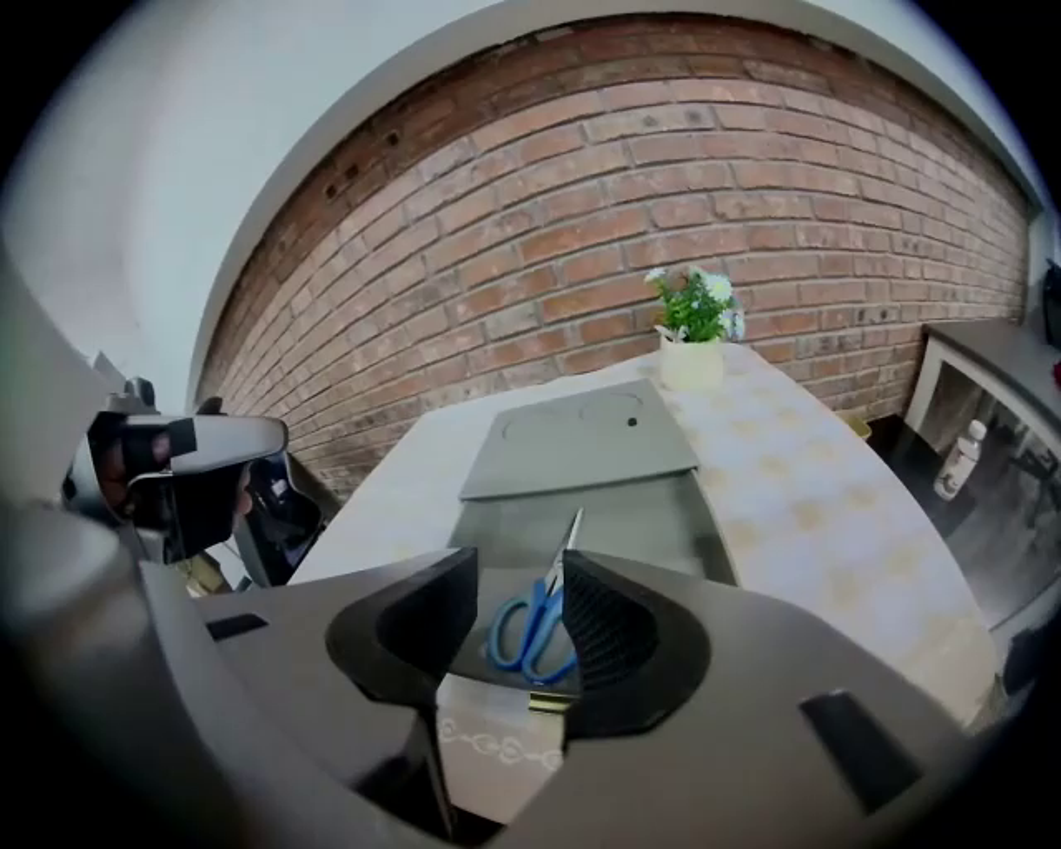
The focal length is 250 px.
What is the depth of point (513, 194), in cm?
35.1
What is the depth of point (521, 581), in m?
0.203
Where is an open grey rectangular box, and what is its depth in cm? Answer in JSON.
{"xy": [663, 514], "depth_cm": 20.7}
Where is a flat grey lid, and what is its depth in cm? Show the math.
Position in the image: (582, 440)
Opposite edges: (475, 461), (675, 423)
Apparent span = √((675 − 475)² + (461 − 423)²) = 204 px
True span ≈ 23.2 cm
Depth = focal length × true span / apparent span = 250 × 23.2 / 204 = 28.4 cm
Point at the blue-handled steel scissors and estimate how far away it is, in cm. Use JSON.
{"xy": [539, 619], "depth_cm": 16.5}
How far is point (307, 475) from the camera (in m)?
1.019
